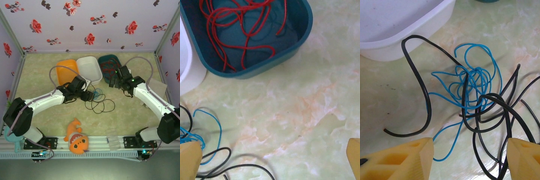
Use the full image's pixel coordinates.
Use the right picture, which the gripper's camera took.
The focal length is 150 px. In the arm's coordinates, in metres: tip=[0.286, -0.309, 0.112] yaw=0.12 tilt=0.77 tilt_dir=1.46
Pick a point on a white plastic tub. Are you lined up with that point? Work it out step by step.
White plastic tub: at (404, 35)
Spot straight below the gripper: (453, 130)
Error right in the picture ~ -0.054 m
Error up in the picture ~ 0.083 m
Picture right, in the arm's axes = (cos(yaw), sin(yaw)) = (cos(0.12), sin(0.12)) = (0.993, 0.120)
Picture up, in the arm's axes = (-sin(yaw), cos(yaw)) = (-0.120, 0.993)
Move = error right * picture right + error up * picture up = -0.054 * (0.993, 0.120) + 0.083 * (-0.120, 0.993) = (-0.064, 0.076) m
Goal = tip + move = (0.286, -0.309) + (-0.064, 0.076) = (0.222, -0.233) m
Length of the move = sqrt((-0.064)**2 + 0.076**2) = 0.099 m
Lined up (within 0.02 m)? 0.099 >= 0.02, so no
